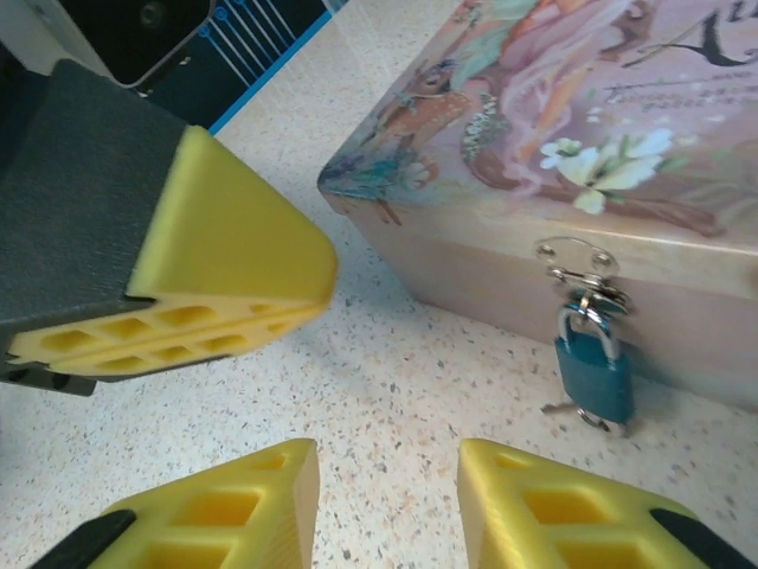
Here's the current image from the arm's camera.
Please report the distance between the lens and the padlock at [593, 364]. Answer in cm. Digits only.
14.2
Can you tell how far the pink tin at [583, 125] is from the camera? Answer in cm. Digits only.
14.1
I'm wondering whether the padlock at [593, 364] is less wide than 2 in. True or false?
True.
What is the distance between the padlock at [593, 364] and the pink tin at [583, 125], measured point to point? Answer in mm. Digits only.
73
